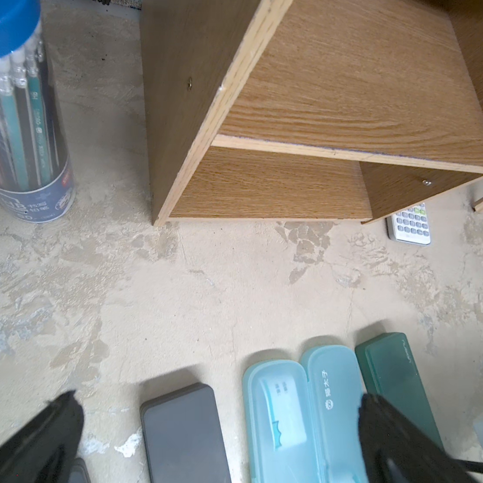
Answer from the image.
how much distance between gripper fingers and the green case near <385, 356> The green case near <385, 356> is 34.6 cm away.
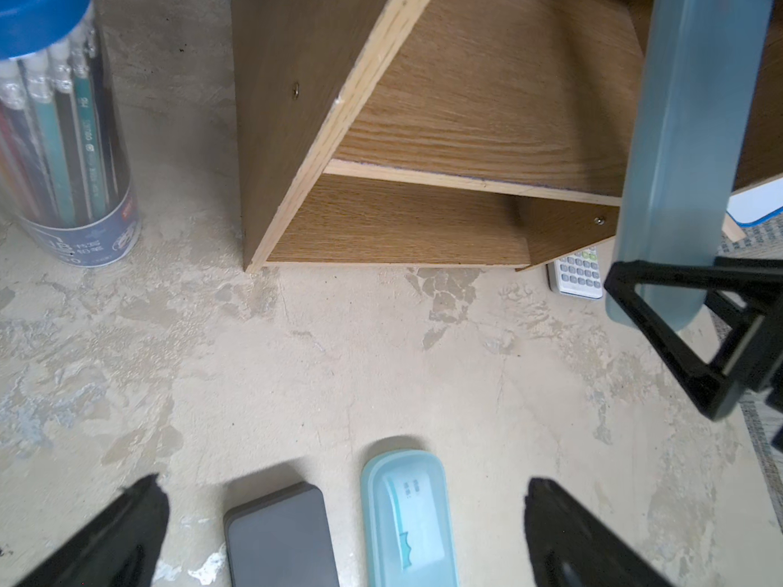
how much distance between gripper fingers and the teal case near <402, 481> The teal case near <402, 481> is 23.6 cm away.
